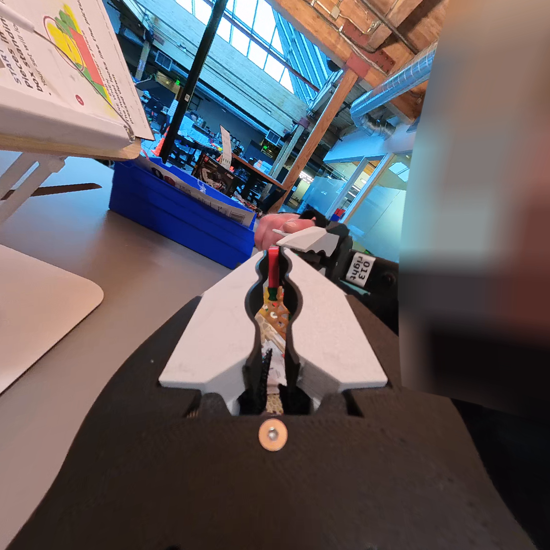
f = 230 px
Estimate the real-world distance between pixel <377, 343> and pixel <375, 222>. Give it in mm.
About 4269 mm.
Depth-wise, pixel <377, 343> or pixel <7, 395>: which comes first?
Pixel <377, 343>.
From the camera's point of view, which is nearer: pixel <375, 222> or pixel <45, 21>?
Pixel <45, 21>.
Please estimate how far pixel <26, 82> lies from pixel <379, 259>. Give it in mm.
About 327 mm.
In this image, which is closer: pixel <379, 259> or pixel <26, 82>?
Pixel <26, 82>.
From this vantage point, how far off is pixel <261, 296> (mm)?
About 105 mm.
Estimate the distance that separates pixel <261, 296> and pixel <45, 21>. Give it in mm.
About 247 mm.
